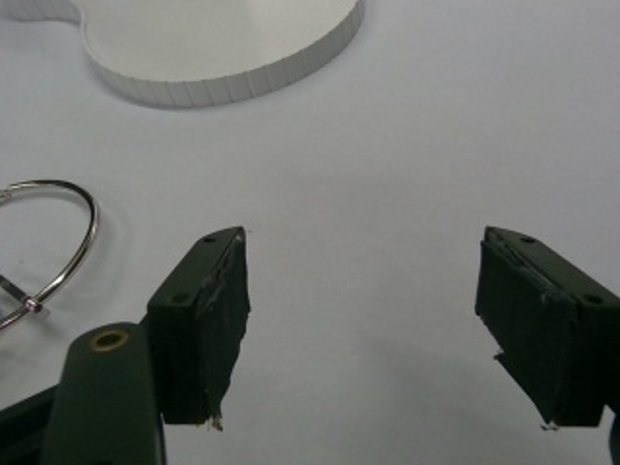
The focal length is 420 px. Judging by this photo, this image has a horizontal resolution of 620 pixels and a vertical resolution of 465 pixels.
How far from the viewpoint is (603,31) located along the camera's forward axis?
21.0cm

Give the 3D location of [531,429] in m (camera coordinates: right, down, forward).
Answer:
(0.065, 0.058, 0.120)

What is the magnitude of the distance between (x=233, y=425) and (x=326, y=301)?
0.164 feet

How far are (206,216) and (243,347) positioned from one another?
61 mm

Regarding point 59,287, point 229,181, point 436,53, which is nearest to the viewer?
point 59,287

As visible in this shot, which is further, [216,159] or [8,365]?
[216,159]

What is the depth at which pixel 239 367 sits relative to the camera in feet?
0.464

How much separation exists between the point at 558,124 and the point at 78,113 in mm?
239

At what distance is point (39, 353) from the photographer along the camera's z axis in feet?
0.506

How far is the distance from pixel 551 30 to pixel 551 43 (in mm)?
12

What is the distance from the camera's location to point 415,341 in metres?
0.138

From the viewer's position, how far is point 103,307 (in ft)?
0.528

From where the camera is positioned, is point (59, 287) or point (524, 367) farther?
point (59, 287)

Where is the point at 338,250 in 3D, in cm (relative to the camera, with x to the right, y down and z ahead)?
(1.1, 0.7, 16.1)

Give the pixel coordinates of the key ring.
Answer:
[24, 241]

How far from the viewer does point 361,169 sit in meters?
0.181

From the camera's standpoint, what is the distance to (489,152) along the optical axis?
6.97 inches

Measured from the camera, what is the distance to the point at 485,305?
0.312 feet
